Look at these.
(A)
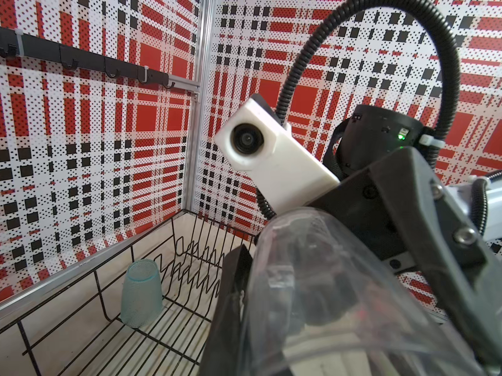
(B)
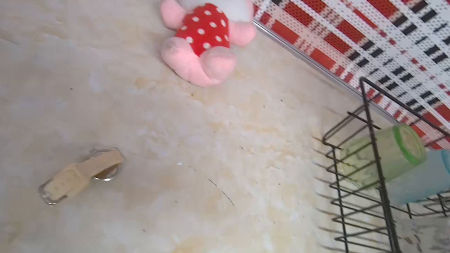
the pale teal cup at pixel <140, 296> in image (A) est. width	72 millimeters
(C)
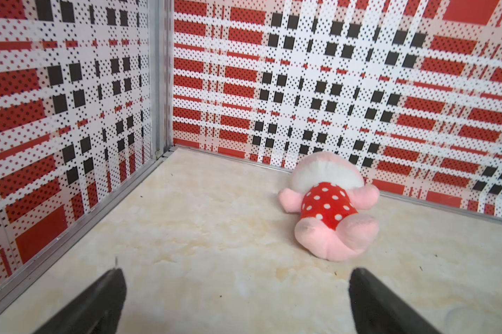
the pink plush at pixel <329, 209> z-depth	305 millimeters
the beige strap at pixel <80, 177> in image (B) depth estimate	212 millimeters
